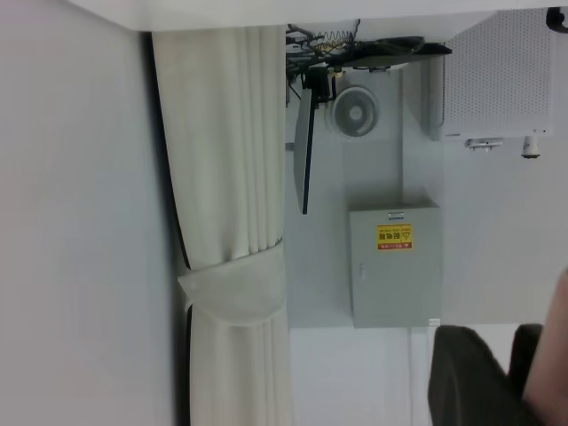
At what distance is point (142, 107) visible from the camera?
669 millimetres

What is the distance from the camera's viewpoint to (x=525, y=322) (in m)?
2.746

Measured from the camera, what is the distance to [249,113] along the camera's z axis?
27.87 inches

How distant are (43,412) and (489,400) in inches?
16.78

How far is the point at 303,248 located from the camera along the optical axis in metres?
2.785

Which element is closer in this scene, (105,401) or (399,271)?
(105,401)

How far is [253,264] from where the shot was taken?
761 mm

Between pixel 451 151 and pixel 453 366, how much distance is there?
8.613 feet

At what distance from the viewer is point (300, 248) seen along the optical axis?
278.8 centimetres

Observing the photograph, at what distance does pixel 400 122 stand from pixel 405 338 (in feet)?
3.681

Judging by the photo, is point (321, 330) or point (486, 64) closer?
point (486, 64)

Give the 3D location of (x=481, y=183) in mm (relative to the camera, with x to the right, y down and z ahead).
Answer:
(969, -164, 2608)

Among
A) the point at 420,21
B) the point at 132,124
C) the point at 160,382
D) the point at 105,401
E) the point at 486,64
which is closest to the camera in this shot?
the point at 105,401

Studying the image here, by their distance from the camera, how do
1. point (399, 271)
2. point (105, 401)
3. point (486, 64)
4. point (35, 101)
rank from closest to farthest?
point (35, 101) → point (105, 401) → point (486, 64) → point (399, 271)

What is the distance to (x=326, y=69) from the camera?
177.8 cm

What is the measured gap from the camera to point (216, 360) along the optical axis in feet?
2.521

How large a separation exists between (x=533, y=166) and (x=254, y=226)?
2.207 metres

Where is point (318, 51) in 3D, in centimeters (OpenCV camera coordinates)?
(10.0, -43.2, 140.7)

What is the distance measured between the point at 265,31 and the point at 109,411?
0.492 meters

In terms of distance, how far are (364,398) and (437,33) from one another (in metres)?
2.228

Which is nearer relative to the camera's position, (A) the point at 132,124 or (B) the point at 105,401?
(B) the point at 105,401

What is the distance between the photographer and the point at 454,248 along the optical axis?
2696 mm

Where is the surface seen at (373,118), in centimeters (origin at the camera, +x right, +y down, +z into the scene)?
(42.1, -44.5, 243.2)
